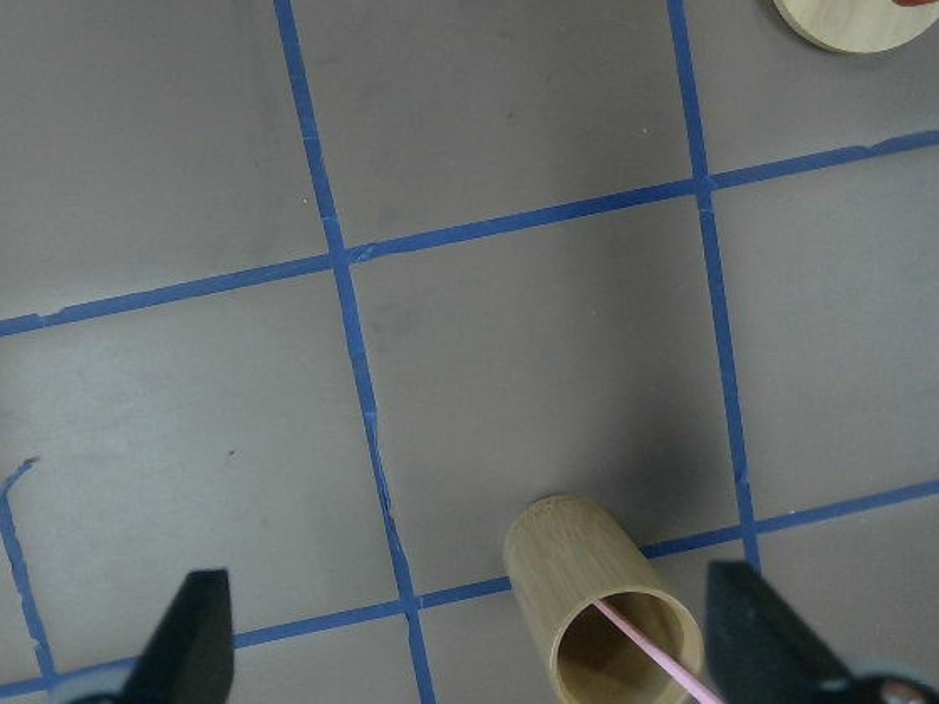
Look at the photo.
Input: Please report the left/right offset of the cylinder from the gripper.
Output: Roughly 8.0 centimetres right for the cylinder.
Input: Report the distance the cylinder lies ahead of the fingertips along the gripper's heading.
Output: About 27.9 centimetres, forward only.
